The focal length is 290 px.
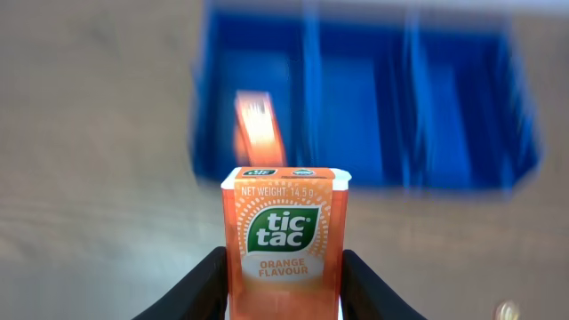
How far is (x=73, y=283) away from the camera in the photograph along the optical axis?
259 millimetres

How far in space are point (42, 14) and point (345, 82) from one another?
14.83 inches

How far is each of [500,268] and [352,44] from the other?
0.29 metres

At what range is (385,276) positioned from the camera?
0.951 ft

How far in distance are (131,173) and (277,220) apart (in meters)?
0.27

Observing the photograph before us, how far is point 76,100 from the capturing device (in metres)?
0.32

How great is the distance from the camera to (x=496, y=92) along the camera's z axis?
11.05 inches

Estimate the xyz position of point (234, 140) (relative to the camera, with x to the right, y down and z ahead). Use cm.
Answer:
(-4.7, -2.1, 30.8)

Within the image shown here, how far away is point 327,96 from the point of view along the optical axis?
0.34m

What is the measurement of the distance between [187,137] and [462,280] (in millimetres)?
329

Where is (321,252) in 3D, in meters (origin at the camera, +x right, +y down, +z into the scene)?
(0.012, 0.025, 0.080)

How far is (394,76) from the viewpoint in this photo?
30.6cm

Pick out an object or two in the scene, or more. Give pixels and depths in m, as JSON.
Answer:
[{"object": "orange box", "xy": [286, 221], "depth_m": 0.078}]

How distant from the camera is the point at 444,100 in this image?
13.36 inches

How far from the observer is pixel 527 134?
25.7 cm

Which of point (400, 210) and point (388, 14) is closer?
point (400, 210)

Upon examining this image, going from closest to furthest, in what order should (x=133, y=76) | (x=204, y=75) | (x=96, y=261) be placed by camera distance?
(x=204, y=75)
(x=96, y=261)
(x=133, y=76)

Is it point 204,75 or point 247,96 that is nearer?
point 204,75
